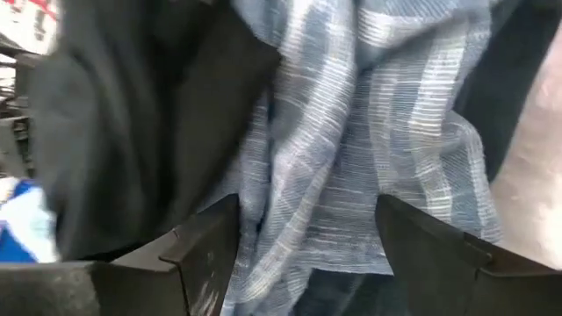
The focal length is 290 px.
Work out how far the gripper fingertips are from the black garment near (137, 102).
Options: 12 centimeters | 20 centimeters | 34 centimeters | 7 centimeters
7 centimeters
